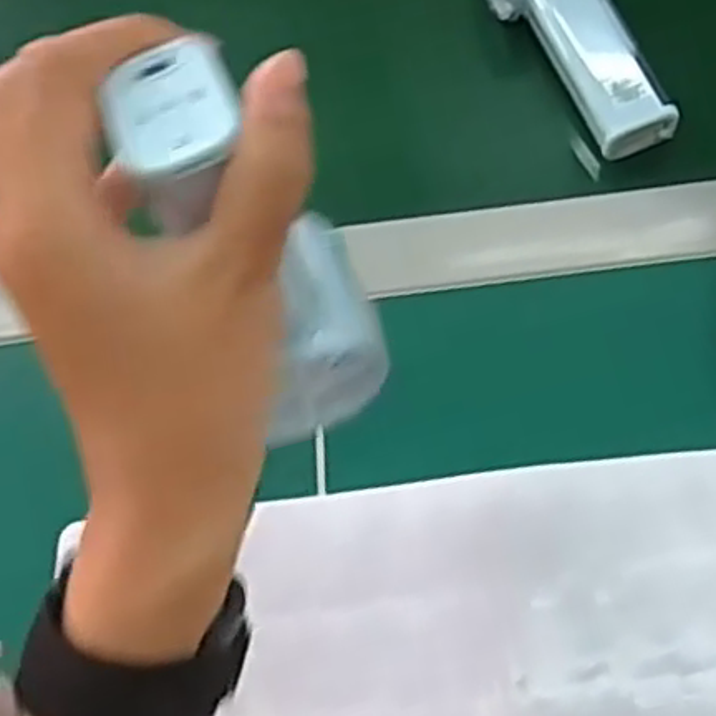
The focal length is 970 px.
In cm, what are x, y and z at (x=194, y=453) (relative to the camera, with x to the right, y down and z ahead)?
(-3.9, 2.2, 25.0)

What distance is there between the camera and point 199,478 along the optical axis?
252mm

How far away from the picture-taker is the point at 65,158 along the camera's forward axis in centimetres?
23.7

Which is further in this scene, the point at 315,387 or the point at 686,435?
the point at 686,435

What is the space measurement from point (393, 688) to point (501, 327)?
0.521 ft

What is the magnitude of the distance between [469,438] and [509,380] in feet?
0.105

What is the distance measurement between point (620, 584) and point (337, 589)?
11.1 cm

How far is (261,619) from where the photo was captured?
1.323 ft

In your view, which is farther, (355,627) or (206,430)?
(355,627)

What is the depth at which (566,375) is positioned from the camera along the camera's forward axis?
43.7 cm

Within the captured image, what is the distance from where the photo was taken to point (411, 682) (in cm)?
38.7

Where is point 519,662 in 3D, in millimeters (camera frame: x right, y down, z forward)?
(62, 113, 380)

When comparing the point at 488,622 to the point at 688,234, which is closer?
the point at 488,622

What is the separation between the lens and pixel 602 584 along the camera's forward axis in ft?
1.252

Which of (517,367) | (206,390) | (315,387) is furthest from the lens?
(517,367)

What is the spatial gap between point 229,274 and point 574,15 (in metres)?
0.315

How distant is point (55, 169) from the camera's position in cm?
23.6

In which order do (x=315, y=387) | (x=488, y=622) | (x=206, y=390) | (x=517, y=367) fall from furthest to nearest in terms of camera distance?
(x=517, y=367) > (x=488, y=622) > (x=315, y=387) > (x=206, y=390)

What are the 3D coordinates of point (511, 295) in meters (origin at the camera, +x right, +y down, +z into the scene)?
(0.072, -0.029, 0.446)

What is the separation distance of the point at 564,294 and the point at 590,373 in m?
0.038

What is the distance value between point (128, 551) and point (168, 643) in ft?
0.093

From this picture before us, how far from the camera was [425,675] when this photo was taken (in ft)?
1.268

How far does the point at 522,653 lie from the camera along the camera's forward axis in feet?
1.249
